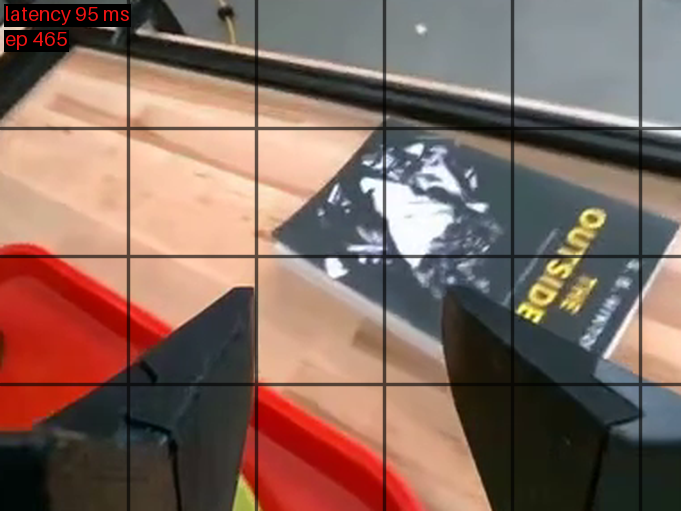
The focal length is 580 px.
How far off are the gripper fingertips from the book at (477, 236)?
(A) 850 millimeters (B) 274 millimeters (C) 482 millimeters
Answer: (B)
